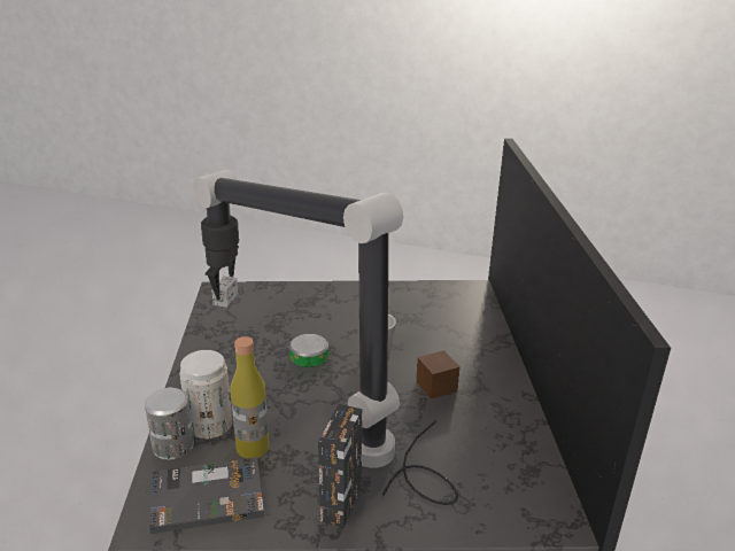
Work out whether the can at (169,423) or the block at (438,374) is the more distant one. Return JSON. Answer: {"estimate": "block"}
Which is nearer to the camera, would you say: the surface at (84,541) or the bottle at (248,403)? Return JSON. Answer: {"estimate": "bottle at (248,403)"}
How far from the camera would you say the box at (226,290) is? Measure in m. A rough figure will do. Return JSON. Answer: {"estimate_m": 1.41}
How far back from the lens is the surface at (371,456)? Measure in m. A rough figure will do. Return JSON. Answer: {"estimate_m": 1.18}
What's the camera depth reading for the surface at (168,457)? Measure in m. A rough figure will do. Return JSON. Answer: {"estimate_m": 1.19}
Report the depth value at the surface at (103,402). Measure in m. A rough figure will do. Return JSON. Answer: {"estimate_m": 2.70}
